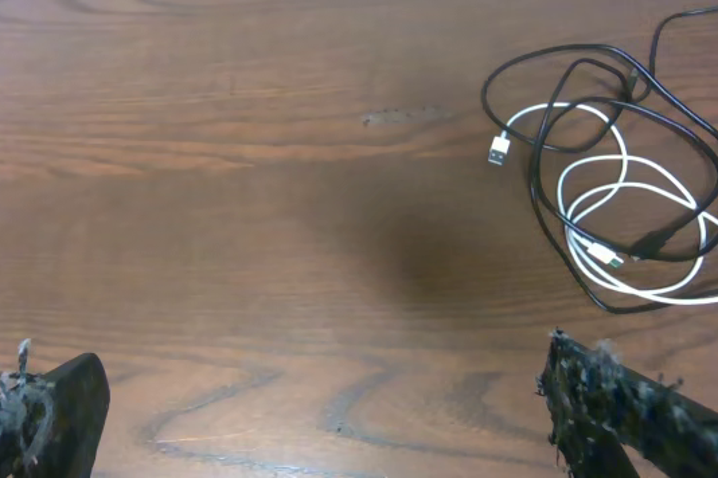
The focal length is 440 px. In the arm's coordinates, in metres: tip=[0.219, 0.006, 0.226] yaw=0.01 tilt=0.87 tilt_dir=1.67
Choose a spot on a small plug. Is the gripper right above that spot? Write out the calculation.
Small plug: pixel (499, 147)
Spot straight below the gripper: (347, 426)
Offset right in the image ≈ 0.134 m
Offset up in the image ≈ 0.219 m
Image right, in the arm's axes = (cos(yaw), sin(yaw)) = (cos(0.01), sin(0.01)) = (1.000, 0.010)
Image up, in the arm's axes = (-sin(yaw), cos(yaw)) = (-0.010, 1.000)
Move = offset right × image right + offset up × image up = 0.134 × (1.000, 0.010) + 0.219 × (-0.010, 1.000) = (0.132, 0.220) m
New position = tip + move = (0.219, 0.006) + (0.132, 0.220) = (0.351, 0.226) m
Length of the move = √(0.132² + 0.220²) = 0.257 m
Lined up (within 0.02 m)? 0.257 ≥ 0.02, so no
